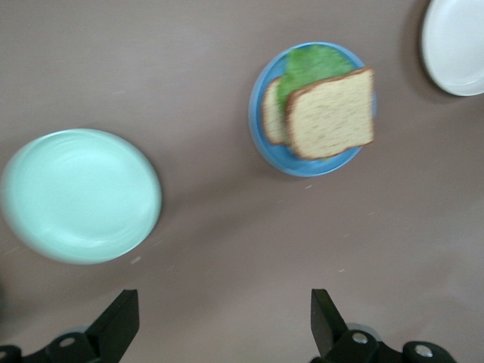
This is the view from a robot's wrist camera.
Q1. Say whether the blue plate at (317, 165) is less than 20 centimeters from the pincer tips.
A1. No

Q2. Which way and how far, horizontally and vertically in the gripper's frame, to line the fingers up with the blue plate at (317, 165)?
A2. 13.0 centimeters right and 6.5 centimeters up

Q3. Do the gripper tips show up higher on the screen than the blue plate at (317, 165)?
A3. No

